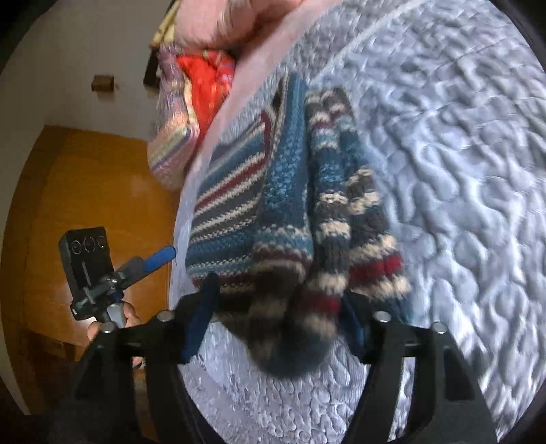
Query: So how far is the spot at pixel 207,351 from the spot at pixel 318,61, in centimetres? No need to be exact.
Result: 66 centimetres
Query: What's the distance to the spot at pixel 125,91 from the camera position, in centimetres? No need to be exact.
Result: 129 centimetres
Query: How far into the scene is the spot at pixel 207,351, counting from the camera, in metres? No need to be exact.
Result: 0.46 metres
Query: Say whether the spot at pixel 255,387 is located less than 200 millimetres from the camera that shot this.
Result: No
